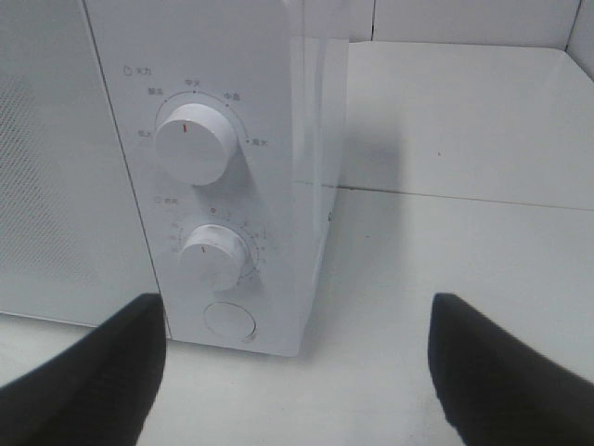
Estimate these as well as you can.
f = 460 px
Query: To tow the microwave at (x=172, y=127) toward the nearer side edge of the picture, do you pull it left? Format: JSON
Result: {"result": "yes"}
Query: Would cropping away the right half of this picture keep the knob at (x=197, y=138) in view? Format: JSON
Result: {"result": "yes"}
Query: Trimming one side off the image so that the part of the microwave at (x=172, y=127) is cut out, which side goes, the left or right? Format: JSON
Result: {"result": "left"}
